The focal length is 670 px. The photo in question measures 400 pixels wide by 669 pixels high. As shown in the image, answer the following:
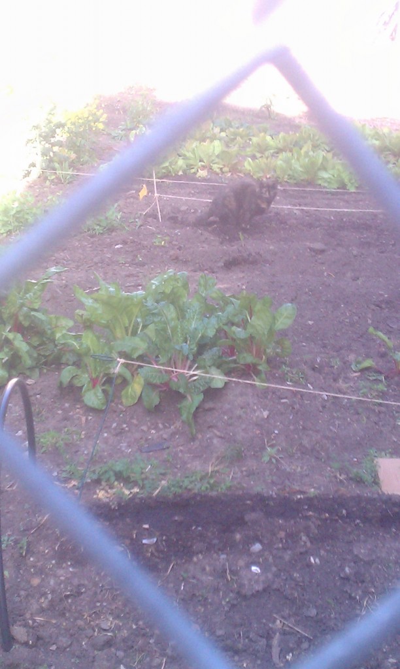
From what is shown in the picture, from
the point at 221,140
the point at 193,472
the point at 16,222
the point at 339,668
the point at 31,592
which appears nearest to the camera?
the point at 339,668

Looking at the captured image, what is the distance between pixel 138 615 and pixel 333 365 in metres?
1.47

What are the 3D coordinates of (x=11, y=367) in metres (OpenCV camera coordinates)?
(-0.79, 0.14, 2.80)

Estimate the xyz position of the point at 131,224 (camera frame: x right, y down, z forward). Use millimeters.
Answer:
(-463, -747, 4559)

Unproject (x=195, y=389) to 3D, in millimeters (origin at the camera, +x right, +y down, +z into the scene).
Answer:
(-19, 212, 2609)

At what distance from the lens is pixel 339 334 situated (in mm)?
3215

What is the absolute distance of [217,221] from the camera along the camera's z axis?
179 inches

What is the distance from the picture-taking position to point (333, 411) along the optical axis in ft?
8.63

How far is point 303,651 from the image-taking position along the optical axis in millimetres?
1777

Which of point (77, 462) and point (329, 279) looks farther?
point (329, 279)

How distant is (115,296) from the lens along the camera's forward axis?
2670 millimetres

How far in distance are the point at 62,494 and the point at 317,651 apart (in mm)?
914

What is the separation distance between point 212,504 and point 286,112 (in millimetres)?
6268

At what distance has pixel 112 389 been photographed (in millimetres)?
2432

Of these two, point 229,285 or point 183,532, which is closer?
point 183,532

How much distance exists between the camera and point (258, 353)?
2748mm

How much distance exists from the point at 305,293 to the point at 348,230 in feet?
3.80

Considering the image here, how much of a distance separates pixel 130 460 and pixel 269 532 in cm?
56

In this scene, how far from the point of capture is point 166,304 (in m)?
2.72

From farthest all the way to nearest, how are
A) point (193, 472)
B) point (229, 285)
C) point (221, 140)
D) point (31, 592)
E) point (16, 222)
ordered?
point (221, 140)
point (16, 222)
point (229, 285)
point (193, 472)
point (31, 592)

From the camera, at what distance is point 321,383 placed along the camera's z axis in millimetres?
2803

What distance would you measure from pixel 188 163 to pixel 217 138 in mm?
829

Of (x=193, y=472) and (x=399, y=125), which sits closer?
(x=193, y=472)
